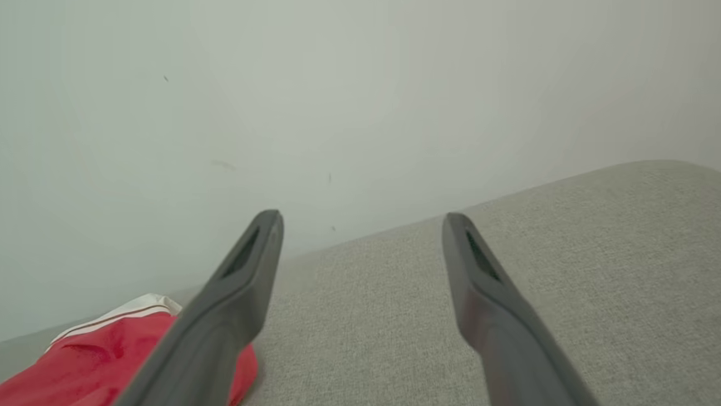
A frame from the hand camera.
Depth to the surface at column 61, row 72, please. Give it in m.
roughly 0.649 metres
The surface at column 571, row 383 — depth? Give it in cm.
roughly 6.3 centimetres
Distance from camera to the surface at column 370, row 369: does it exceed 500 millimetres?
no
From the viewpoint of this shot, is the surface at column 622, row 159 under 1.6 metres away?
yes
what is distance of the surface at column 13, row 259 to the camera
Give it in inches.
roughly 31.7 inches
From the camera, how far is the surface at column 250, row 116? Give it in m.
roughly 0.657 metres
